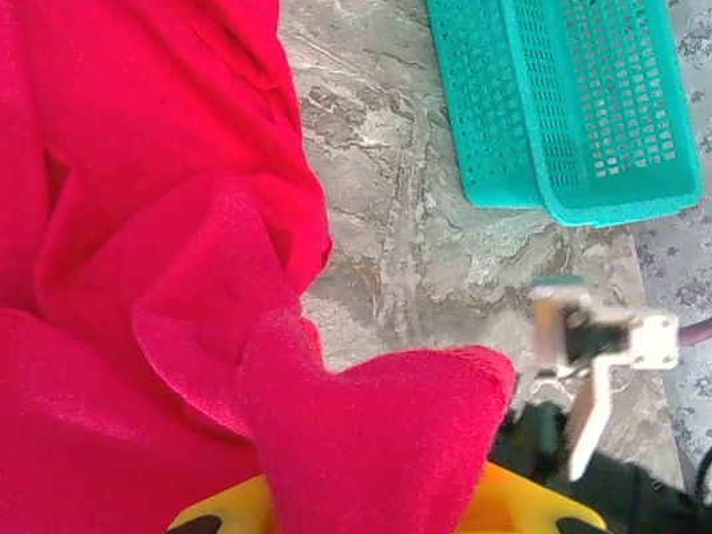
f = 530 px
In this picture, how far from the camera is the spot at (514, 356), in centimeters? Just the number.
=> 46.8
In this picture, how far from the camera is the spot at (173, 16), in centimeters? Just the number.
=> 32.2
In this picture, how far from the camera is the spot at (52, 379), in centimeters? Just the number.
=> 23.6
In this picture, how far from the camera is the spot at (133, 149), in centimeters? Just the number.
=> 29.9
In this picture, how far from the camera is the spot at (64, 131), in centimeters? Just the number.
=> 28.4
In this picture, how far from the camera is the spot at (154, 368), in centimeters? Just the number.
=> 24.3
